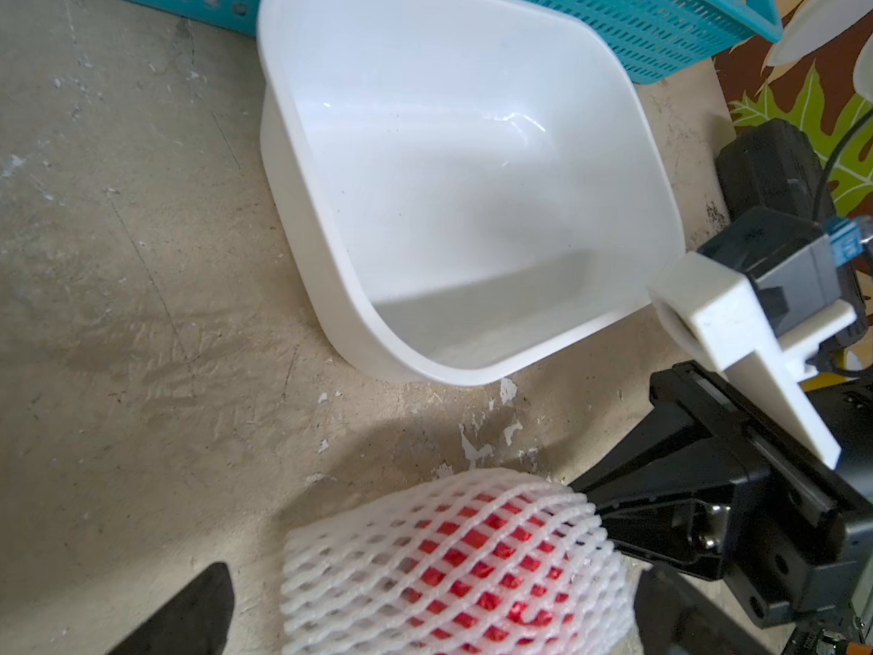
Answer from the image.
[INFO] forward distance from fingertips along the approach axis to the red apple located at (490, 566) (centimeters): 3.5
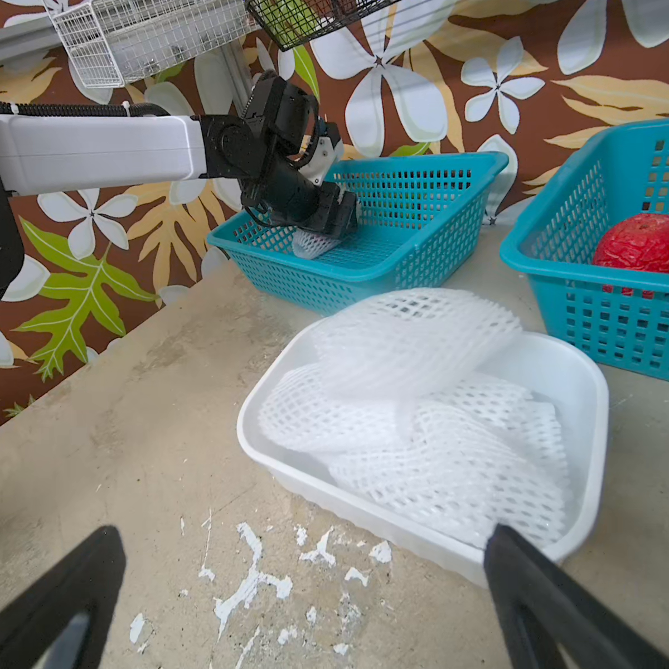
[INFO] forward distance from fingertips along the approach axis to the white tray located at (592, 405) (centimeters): 12.5
